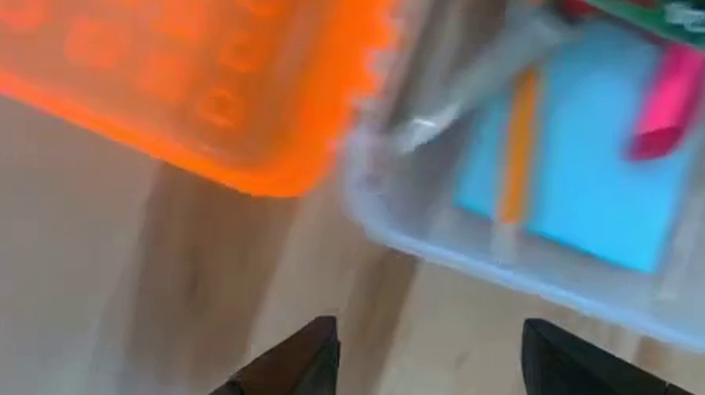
(1) how much do we shift the wrist sideways to center the fingers on the pencil near (517,141)
A rough figure will do. Say it as you would aloud.
Solution: thirty-one millimetres to the right
(2) Figure out the distance from the fingertips to the box near (431,210). A rough figure will do. Say it as you would aloud.
Solution: seventy-one millimetres
(3) Distance between end-effector fingertips and the pink pen near (668,96)? A rough figure will do. Say it as you would aloud.
Solution: one hundred twenty-eight millimetres
(4) Should the arm shift up or down, in the image from its camera, to be aimed at the pencil near (517,141)?
Solution: up
(5) Say the depth of the pencil near (517,141). A rough figure will do. Say it as you would aloud.
Solution: one hundred sixty-eight millimetres
